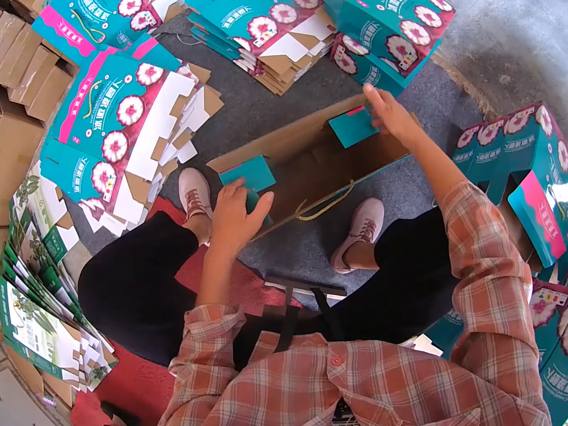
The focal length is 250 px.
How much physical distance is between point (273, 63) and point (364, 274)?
2.346 feet

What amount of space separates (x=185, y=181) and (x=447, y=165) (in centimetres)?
66.4

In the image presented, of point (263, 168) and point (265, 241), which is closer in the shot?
point (263, 168)

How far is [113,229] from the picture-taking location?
0.664 metres

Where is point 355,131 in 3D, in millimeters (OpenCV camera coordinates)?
(143, -163, 460)

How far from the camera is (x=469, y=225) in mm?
241

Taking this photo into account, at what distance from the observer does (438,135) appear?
0.764 m

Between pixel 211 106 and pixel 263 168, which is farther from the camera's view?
pixel 211 106

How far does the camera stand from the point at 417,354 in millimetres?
221

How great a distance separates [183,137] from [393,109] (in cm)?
59.8

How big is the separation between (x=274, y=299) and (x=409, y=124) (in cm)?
61.0

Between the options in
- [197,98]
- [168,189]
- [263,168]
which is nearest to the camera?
[263,168]

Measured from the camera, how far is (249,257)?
2.397ft

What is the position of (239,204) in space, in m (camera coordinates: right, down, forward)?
(-0.070, -0.013, 0.384)

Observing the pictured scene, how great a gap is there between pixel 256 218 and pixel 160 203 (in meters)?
0.505

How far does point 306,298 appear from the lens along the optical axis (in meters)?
0.717

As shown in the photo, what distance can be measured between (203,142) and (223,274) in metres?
0.533

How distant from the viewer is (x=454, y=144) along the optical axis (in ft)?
2.511

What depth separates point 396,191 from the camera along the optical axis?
0.745 meters

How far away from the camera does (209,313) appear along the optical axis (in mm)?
320

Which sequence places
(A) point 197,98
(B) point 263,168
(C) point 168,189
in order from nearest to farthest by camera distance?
(B) point 263,168 → (A) point 197,98 → (C) point 168,189

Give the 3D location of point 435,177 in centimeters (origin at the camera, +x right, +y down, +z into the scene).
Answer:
(20.9, -4.7, 29.1)
